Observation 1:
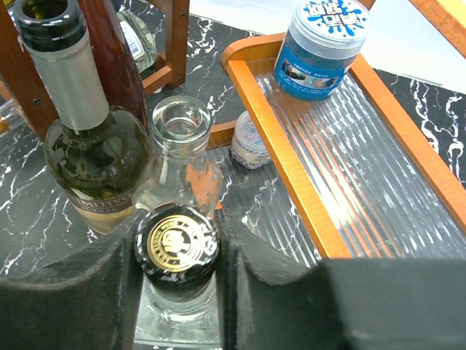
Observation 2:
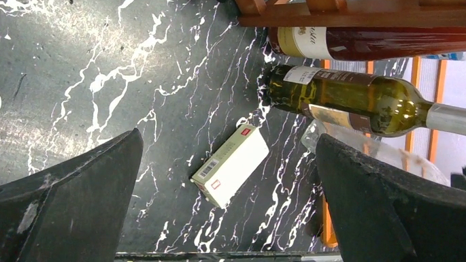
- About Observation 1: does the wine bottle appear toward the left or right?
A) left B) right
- A
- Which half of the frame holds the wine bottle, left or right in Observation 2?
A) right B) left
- A
